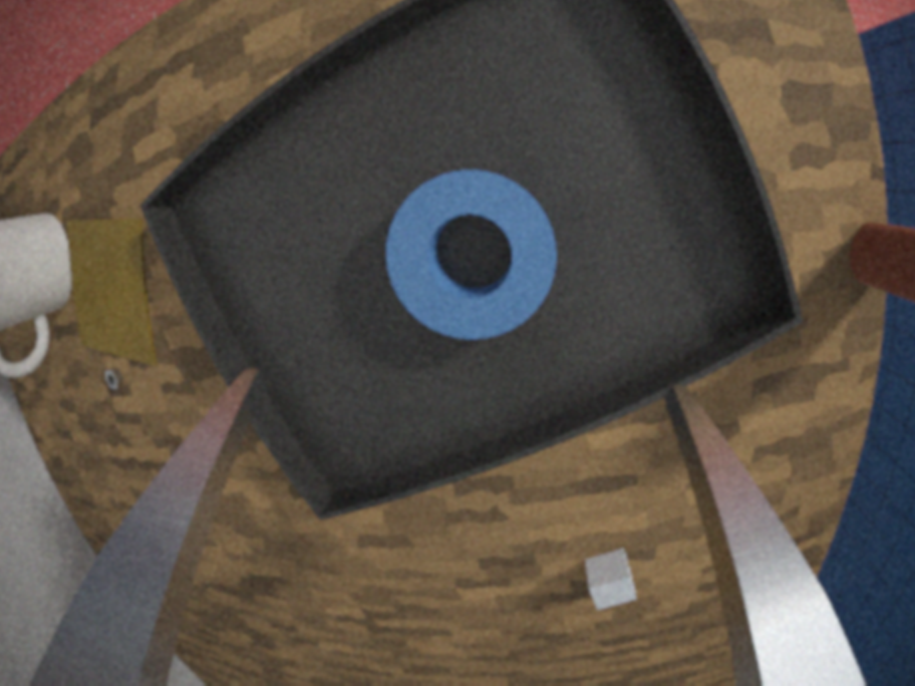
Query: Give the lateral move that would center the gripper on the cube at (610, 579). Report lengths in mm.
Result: 80 mm right, more or less.
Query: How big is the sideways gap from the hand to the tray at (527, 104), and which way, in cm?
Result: Approximately 2.2 cm right.
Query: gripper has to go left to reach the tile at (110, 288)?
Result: yes
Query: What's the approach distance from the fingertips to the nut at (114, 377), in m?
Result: Approx. 0.067 m.
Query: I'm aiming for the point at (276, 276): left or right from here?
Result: Left.
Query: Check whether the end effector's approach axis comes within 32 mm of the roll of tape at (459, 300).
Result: yes
